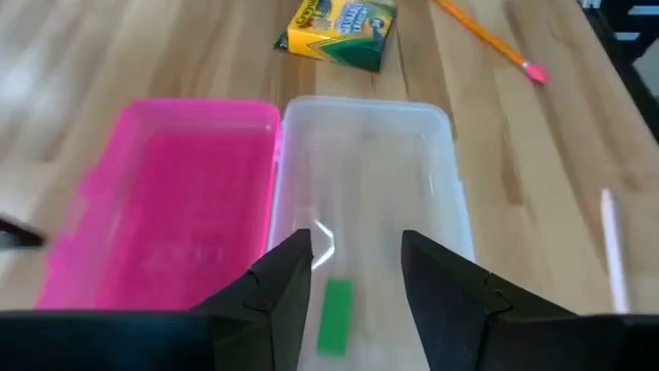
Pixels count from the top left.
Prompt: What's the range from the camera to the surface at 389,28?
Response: Looks like 33.6 centimeters.

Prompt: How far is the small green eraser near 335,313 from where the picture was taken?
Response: The depth is 22.1 centimeters.

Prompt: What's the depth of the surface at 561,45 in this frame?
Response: Somewhere near 36.5 centimeters.

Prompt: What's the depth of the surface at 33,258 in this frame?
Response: Somewhere near 24.6 centimeters.

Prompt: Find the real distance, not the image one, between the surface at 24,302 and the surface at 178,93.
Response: Around 20.7 centimeters, point to point.

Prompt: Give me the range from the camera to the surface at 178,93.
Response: Looks like 32.5 centimeters.

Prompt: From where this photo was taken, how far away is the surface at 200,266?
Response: Close to 24.2 centimeters.

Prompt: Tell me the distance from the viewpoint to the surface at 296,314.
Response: 7.8 centimeters, roughly.

